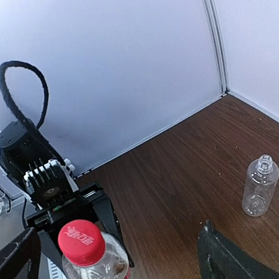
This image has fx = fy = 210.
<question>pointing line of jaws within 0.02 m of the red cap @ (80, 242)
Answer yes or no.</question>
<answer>no</answer>
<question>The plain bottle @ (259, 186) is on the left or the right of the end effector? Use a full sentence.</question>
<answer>In the photo, the plain bottle @ (259, 186) is found to the right of the gripper.</answer>
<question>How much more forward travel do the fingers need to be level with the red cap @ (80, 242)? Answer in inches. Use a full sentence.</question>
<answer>Depth-wise, along the approach, the red cap @ (80, 242) lies in front of the fingers by 0.8 in.</answer>
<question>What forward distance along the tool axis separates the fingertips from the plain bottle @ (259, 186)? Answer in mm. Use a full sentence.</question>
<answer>Moving straight along its axis, the tool tip reaches the level of the plain bottle @ (259, 186) after 189 mm.</answer>
